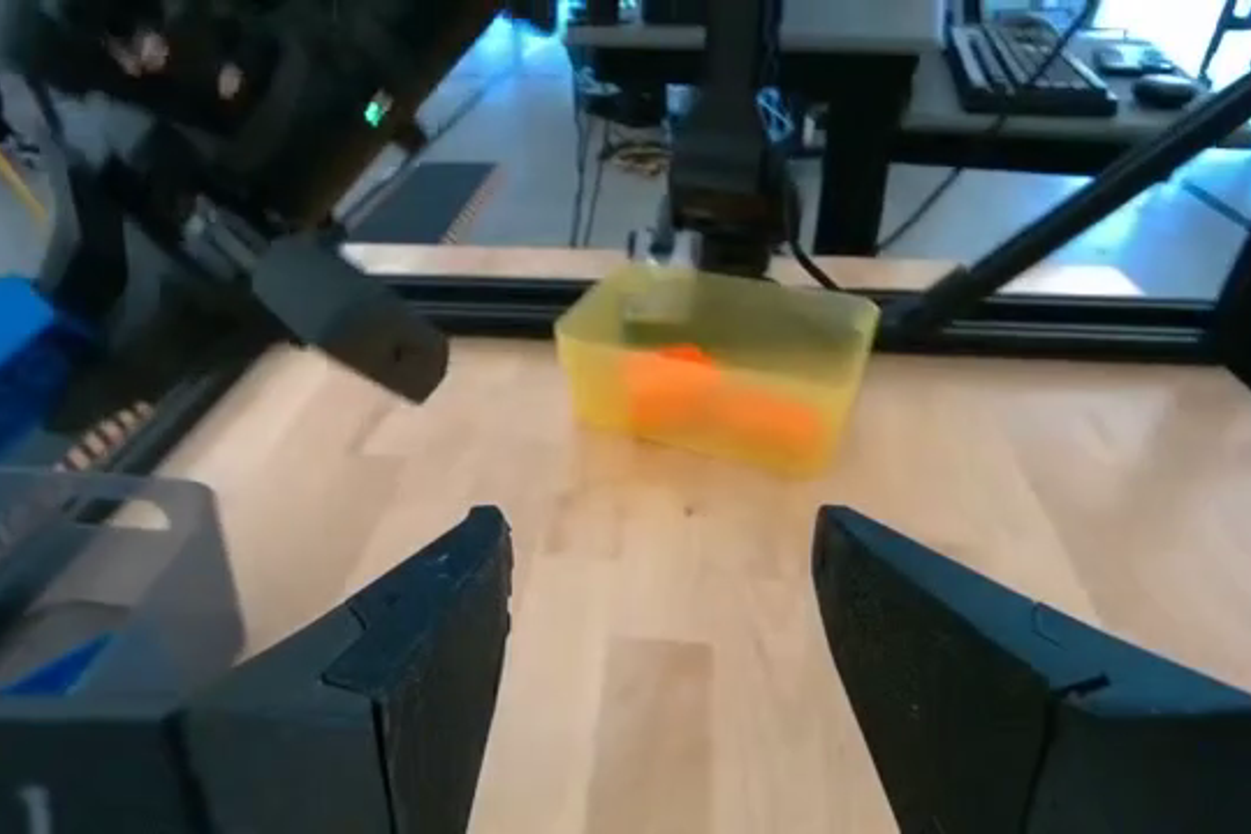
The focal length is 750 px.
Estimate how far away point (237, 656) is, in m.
0.350
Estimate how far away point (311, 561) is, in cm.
40.1
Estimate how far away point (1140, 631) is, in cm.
34.9
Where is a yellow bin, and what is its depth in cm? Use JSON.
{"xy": [754, 390], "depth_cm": 42.3}
